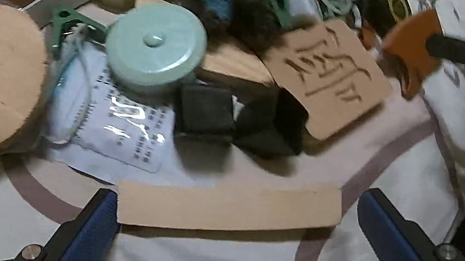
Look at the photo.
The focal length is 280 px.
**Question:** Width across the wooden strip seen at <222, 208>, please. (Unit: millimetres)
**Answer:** approx. 18mm

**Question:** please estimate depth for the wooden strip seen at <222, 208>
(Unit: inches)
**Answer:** approx. 4.2in

